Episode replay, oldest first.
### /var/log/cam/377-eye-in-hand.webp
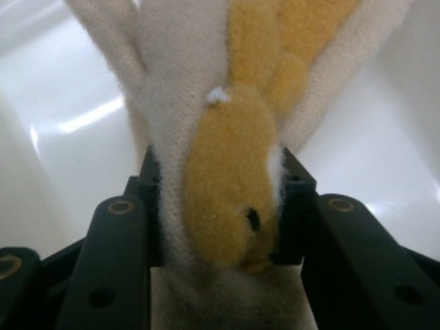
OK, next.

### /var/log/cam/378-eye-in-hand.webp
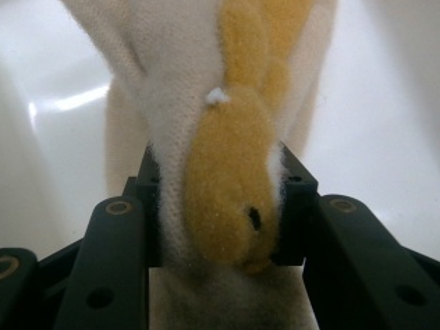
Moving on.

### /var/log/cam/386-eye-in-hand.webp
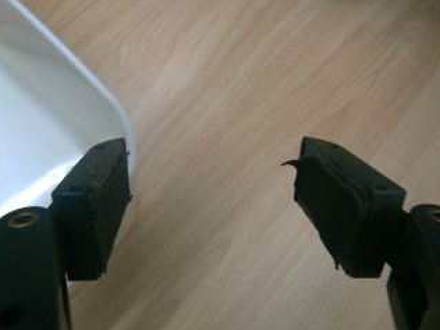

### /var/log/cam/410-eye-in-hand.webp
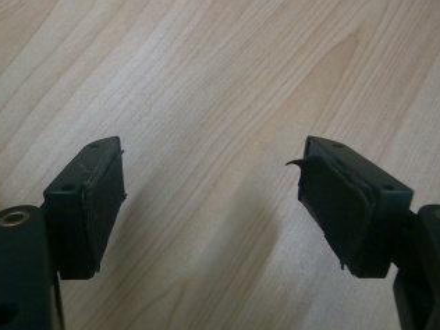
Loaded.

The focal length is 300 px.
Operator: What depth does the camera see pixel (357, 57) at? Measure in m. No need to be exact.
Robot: 0.15 m
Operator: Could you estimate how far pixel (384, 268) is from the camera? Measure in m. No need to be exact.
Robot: 0.08 m
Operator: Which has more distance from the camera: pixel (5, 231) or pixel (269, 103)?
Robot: pixel (269, 103)
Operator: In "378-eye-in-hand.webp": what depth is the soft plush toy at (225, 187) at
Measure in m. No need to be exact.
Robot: 0.08 m
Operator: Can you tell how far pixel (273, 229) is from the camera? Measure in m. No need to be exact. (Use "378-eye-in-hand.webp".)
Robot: 0.08 m
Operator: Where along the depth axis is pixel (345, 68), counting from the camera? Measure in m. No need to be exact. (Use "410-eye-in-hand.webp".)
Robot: 0.15 m
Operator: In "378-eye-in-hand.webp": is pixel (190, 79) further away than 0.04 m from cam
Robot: yes
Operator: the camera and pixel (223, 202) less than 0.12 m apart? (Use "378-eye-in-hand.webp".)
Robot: yes
